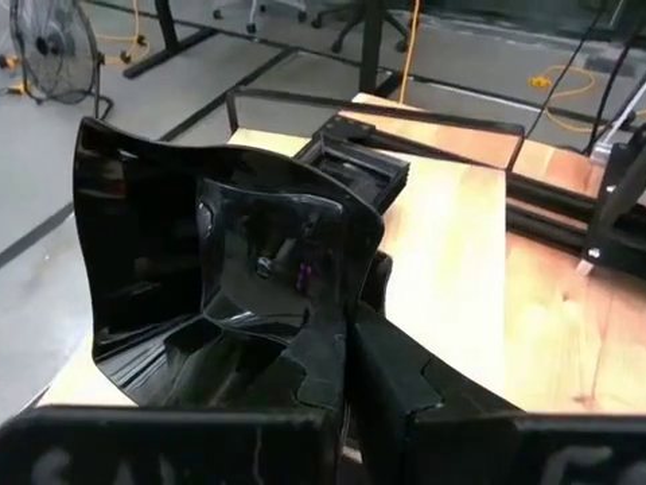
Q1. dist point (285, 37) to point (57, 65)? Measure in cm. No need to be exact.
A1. 142cm

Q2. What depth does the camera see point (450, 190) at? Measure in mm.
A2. 288mm

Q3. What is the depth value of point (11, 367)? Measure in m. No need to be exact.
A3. 1.27m

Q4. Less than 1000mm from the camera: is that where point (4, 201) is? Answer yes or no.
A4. No

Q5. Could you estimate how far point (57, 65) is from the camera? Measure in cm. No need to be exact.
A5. 215cm

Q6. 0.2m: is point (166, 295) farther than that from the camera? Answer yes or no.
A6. No

